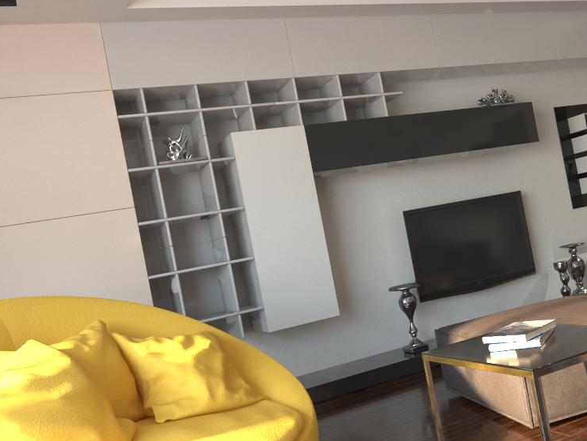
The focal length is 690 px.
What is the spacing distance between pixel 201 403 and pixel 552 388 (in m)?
1.47

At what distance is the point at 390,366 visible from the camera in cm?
456

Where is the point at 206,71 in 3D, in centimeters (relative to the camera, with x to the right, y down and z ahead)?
(-53, -93, 448)

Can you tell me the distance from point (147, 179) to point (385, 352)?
2054 millimetres

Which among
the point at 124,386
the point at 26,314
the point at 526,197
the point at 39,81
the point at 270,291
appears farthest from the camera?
the point at 526,197

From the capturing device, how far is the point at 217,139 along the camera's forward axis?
4834 mm

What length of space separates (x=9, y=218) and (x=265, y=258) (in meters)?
1.43

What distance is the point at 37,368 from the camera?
7.74ft

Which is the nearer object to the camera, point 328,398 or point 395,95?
point 328,398

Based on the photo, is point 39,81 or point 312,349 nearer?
point 39,81

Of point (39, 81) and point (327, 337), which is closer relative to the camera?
point (39, 81)

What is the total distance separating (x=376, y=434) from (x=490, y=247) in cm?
235

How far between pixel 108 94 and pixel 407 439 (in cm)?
261

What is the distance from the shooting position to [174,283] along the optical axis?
4.39 metres

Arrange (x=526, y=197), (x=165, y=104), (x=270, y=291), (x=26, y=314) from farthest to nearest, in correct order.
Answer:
(x=526, y=197), (x=165, y=104), (x=270, y=291), (x=26, y=314)

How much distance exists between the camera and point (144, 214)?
4.64 metres

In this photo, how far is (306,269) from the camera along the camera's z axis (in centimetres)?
455

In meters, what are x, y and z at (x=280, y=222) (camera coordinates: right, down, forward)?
(-0.08, 0.02, 4.53)

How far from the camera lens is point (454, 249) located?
519cm

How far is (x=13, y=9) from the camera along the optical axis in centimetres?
396

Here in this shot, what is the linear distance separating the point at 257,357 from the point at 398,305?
229 cm

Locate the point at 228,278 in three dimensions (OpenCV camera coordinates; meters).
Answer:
(-0.40, 0.36, 4.46)

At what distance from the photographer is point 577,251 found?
574 centimetres
